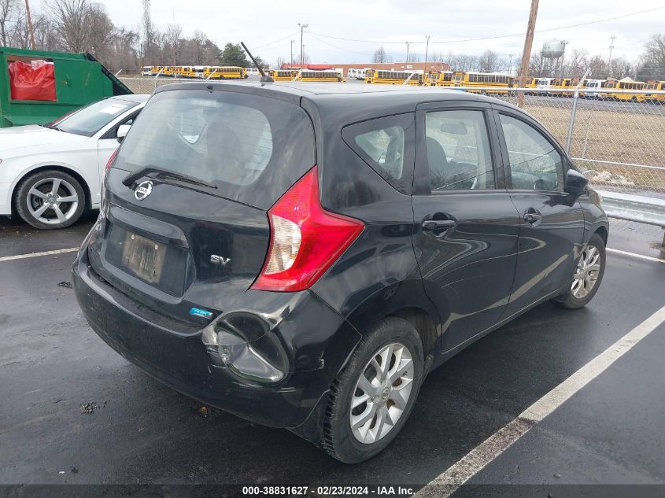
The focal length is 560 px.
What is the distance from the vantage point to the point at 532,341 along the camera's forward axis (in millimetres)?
4328

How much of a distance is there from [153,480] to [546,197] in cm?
296

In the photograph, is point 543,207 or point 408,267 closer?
point 408,267

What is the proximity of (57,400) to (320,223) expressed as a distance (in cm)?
198

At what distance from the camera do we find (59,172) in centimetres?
661

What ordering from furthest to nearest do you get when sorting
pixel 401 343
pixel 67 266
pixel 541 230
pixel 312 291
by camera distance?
pixel 67 266 > pixel 541 230 > pixel 401 343 > pixel 312 291

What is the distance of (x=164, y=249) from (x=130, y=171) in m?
0.57

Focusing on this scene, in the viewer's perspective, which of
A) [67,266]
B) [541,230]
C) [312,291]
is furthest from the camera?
[67,266]

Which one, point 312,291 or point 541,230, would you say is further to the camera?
point 541,230

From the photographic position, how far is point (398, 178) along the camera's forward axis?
2738 millimetres

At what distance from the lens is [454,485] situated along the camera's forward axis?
8.74 ft

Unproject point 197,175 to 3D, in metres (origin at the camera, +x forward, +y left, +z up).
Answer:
(2.61, 0.63, 0.34)

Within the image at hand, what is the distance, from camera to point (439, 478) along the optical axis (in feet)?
8.89

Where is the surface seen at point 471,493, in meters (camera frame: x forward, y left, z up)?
(2.62, -0.64, -1.14)

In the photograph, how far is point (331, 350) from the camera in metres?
2.38

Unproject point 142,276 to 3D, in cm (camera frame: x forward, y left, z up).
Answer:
(271, 92, -13)

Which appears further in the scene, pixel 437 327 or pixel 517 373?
pixel 517 373

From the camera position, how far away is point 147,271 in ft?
8.80

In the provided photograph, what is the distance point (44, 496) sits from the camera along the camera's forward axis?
2.45 m

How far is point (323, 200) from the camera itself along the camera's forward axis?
2391mm

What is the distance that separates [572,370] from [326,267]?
240 centimetres

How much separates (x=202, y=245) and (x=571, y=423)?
2.32 metres

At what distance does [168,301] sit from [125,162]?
929 millimetres
